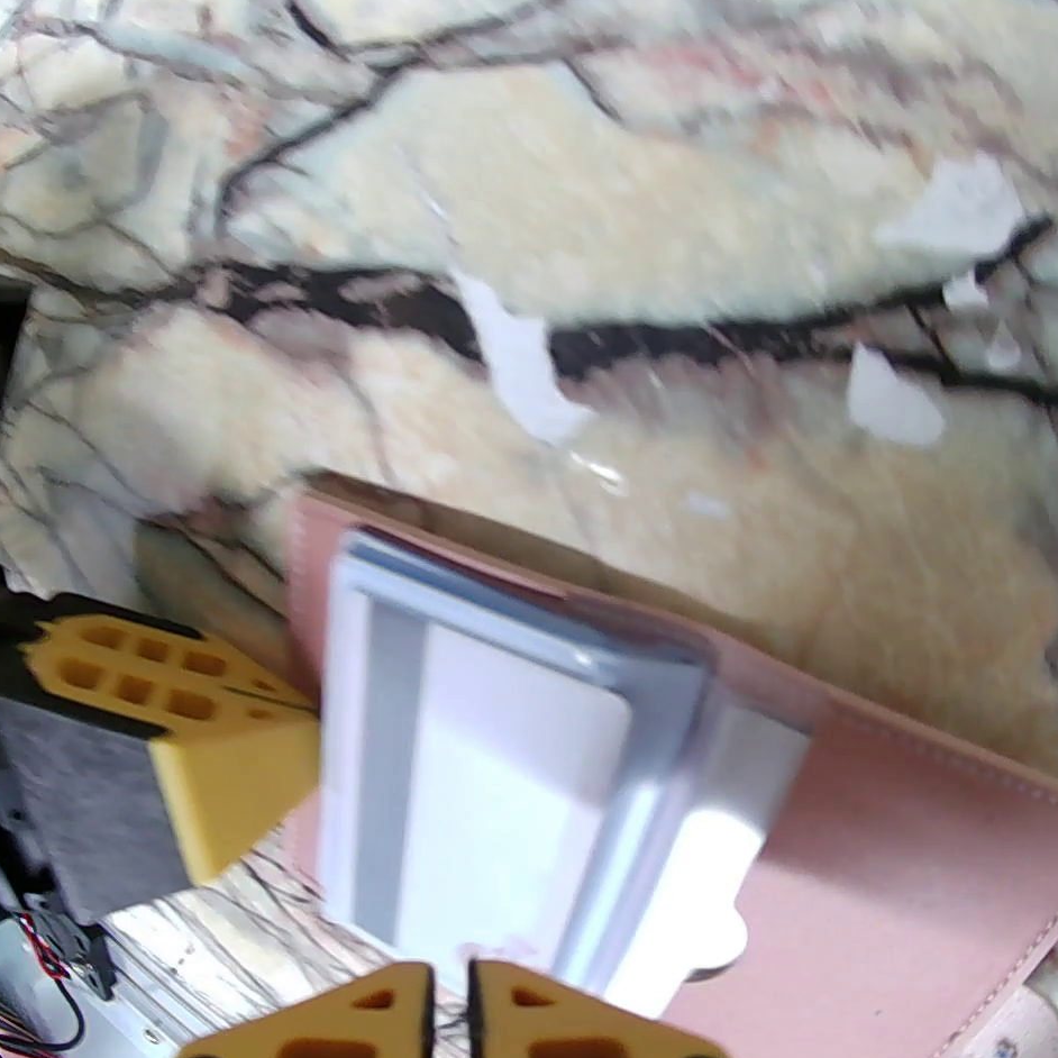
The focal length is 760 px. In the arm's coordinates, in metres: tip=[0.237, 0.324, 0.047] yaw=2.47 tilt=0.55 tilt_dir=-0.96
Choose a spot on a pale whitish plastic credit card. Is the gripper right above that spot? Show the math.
Pale whitish plastic credit card: at (505, 794)
Spot straight below the gripper: (576, 801)
Error right in the picture ~ -0.013 m
Error up in the picture ~ -0.003 m
Picture right, in the arm's axes = (cos(yaw), sin(yaw)) = (cos(2.47), sin(2.47)) = (-0.783, 0.622)
Picture up, in the arm's axes = (-sin(yaw), cos(yaw)) = (-0.622, -0.783)
Move = error right * picture right + error up * picture up = -0.013 * (-0.783, 0.622) + (-0.003) * (-0.622, -0.783) = (0.012, -0.006) m
New position = tip + move = (0.237, 0.324) + (0.012, -0.006) = (0.249, 0.318) m
Length of the move = sqrt(0.012**2 + (-0.006)**2) = 0.013 m
Lined up (within 0.02 m)? 0.013 < 0.02, so yes
